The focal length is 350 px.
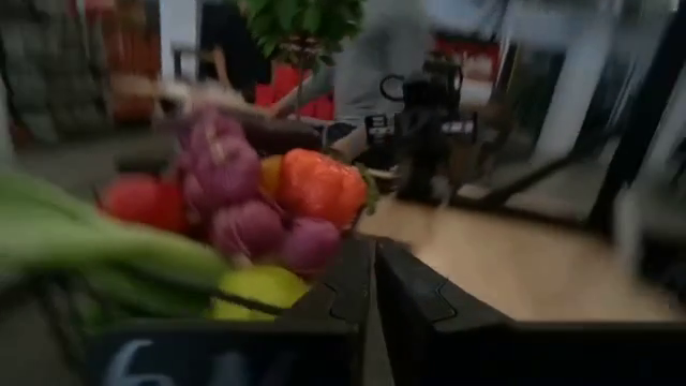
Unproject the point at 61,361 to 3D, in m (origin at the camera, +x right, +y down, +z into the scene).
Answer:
(-0.215, 0.125, 0.260)

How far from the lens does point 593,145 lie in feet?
2.341

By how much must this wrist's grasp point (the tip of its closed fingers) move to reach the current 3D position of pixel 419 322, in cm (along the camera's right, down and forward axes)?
(0.4, 0.6, -4.2)

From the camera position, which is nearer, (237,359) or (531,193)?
(237,359)

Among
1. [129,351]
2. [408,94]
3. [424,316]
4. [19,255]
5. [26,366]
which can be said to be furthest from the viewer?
[408,94]

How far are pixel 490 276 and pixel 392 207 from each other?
0.224 metres

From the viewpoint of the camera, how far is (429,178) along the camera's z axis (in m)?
0.730

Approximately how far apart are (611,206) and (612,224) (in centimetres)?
3.8

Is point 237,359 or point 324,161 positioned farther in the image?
point 324,161

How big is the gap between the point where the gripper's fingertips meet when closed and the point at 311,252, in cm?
15.4

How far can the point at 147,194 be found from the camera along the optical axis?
0.276m

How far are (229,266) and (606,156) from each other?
0.781 m

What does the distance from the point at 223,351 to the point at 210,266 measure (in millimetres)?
232

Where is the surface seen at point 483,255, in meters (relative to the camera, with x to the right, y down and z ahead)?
(0.208, 0.090, 0.521)

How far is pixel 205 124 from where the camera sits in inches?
11.35

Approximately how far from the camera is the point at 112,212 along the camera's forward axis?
0.853 feet

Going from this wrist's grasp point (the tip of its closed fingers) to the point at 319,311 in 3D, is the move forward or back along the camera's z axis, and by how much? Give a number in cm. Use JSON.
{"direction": "back", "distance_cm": 4.8}

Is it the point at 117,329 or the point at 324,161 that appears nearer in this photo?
the point at 117,329

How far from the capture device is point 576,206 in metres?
0.770

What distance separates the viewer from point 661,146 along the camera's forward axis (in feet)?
2.082

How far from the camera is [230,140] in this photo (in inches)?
10.10

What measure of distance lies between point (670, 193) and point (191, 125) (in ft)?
2.758

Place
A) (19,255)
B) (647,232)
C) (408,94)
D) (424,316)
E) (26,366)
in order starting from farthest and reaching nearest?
1. (647,232)
2. (408,94)
3. (26,366)
4. (19,255)
5. (424,316)

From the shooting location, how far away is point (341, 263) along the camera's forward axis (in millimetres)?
85

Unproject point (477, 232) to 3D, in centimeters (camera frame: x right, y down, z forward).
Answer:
(22.9, 6.2, 60.0)

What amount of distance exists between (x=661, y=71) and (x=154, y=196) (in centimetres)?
79.0

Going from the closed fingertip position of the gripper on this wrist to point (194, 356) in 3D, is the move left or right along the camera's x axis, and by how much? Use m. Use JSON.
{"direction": "left", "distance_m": 0.025}
